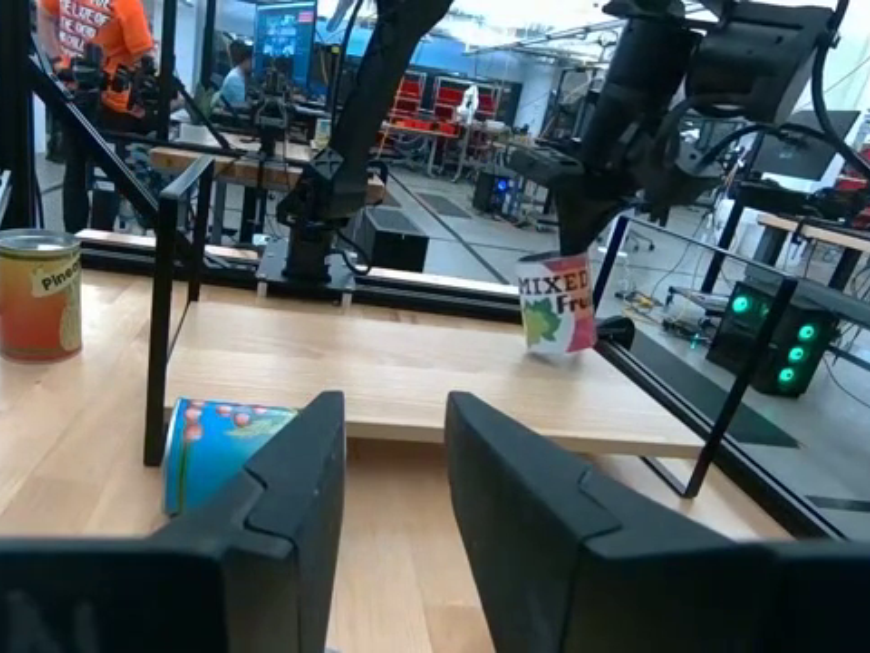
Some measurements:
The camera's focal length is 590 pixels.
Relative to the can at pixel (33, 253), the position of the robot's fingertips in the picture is lower.
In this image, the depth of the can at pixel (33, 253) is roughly 457 mm.
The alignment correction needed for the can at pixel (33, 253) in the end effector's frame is 256 mm to the left and 49 mm down.
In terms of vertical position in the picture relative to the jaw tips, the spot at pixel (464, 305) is further up.
